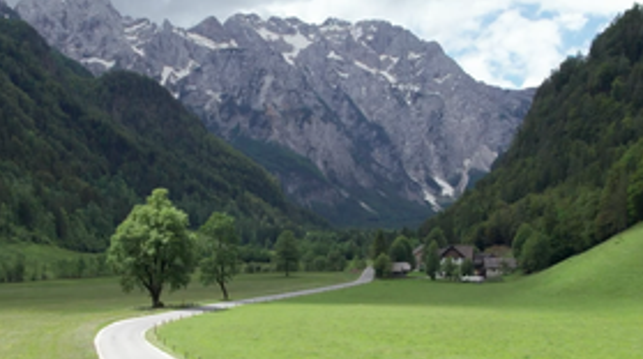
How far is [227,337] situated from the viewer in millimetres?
52184

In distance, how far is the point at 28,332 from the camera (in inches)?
2352

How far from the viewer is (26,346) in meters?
49.9

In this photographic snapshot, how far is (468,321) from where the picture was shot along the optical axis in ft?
204

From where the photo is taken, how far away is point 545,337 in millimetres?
48288

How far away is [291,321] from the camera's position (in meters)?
64.0

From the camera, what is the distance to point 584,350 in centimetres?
4107

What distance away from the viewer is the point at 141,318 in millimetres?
74983

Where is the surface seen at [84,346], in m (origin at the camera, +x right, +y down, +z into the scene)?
(-19.57, 13.74, 49.79)

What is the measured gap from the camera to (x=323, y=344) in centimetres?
4613
